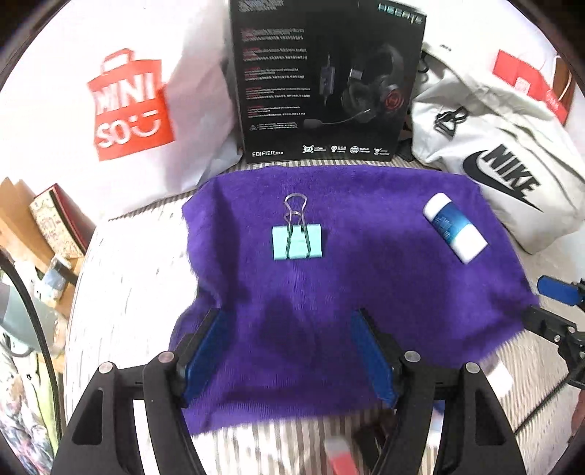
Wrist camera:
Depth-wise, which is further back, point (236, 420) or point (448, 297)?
point (448, 297)

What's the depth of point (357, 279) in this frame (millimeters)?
about 185 mm

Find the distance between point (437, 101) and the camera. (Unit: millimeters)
about 199 mm

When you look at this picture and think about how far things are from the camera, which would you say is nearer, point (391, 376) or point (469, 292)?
point (391, 376)

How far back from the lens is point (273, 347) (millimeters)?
about 156 mm

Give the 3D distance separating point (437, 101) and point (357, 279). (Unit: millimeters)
about 267 mm

